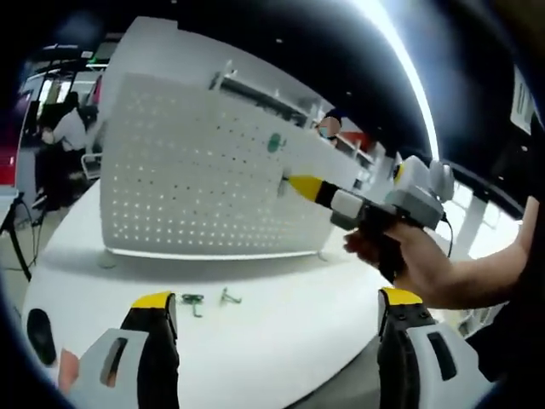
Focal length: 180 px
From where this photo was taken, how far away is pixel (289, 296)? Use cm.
40.2
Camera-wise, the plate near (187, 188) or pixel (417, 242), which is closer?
pixel (417, 242)
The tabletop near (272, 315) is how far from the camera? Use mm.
329
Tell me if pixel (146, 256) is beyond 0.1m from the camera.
Yes
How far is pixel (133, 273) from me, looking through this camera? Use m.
0.270
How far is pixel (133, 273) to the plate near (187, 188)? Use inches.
8.5
